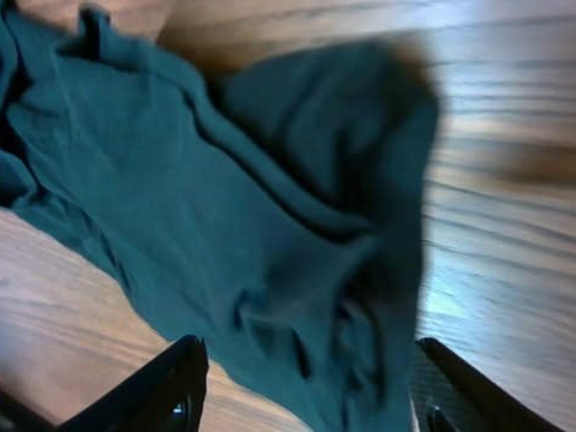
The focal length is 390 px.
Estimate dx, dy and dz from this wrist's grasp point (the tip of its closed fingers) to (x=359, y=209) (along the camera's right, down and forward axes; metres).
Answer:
(0.020, -0.037, 0.036)

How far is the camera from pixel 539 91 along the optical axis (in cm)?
10.1

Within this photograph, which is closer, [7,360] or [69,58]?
[69,58]

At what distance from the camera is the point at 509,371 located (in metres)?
0.138

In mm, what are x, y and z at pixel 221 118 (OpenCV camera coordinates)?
(-22, -33, 133)

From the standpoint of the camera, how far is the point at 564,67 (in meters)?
0.096

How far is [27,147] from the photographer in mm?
211

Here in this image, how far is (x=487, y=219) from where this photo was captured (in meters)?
0.121

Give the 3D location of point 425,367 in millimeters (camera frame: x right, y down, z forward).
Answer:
(30, 33, 83)

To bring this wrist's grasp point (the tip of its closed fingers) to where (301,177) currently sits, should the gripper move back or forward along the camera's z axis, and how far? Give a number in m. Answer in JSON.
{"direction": "forward", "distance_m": 0.035}

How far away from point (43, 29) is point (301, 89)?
0.144 metres

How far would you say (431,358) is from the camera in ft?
0.260

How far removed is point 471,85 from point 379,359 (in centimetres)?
10.3

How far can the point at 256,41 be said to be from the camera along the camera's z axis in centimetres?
13.7

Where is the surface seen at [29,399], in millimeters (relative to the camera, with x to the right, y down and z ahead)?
(-288, 205, 447)

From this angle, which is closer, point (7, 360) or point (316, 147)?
point (316, 147)

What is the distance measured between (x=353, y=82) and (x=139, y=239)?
0.124 m

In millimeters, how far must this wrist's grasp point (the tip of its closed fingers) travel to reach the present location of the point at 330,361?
64

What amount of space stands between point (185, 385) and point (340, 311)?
0.236ft

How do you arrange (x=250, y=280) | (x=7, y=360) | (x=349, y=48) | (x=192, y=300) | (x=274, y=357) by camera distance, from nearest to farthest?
1. (x=349, y=48)
2. (x=250, y=280)
3. (x=274, y=357)
4. (x=192, y=300)
5. (x=7, y=360)

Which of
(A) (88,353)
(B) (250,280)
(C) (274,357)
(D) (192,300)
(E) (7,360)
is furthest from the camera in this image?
(E) (7,360)

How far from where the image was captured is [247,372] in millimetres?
186

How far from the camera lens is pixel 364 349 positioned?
14.7 centimetres

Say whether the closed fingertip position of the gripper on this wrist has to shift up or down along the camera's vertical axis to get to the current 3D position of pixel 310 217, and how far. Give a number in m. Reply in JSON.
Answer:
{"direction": "up", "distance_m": 0.034}

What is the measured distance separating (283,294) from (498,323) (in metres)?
0.076

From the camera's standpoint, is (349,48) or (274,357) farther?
(274,357)

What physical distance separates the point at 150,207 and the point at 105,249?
0.066 m
